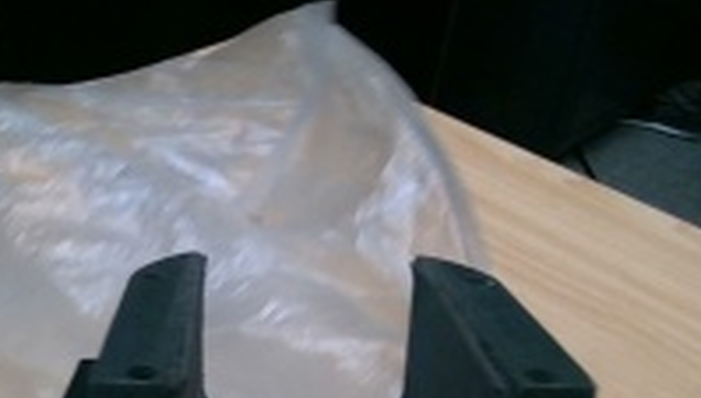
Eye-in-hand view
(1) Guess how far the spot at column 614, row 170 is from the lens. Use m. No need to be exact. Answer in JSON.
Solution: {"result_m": 1.90}
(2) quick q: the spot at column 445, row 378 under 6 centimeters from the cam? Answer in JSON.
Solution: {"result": false}
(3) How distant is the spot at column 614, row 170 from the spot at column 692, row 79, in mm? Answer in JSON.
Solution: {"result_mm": 466}
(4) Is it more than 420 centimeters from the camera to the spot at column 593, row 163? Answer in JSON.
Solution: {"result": false}
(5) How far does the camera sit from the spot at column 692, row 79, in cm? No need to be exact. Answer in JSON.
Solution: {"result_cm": 218}
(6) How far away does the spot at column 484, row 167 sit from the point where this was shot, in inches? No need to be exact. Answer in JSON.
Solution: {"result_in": 22}
